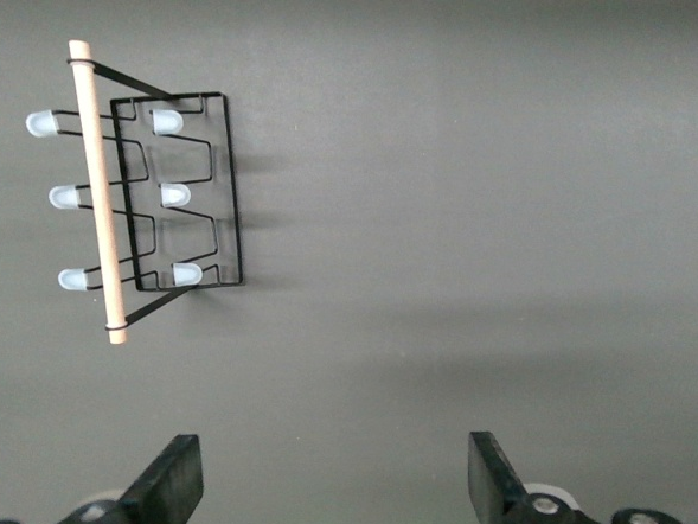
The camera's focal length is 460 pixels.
Across and up/down, how far is the wooden rod from where the TCP is pointing?
Options: 19.5 centimetres to the left; 22.0 centimetres down | 19.5 centimetres to the left; 22.0 centimetres up | 19.5 centimetres to the right; 22.0 centimetres up | 19.5 centimetres to the right; 22.0 centimetres down
19.5 centimetres to the left; 22.0 centimetres up
How far forward, along the gripper's axis, is the wooden rod from the tips of the jaws?
Options: 18.1 centimetres | 37.3 centimetres
18.1 centimetres
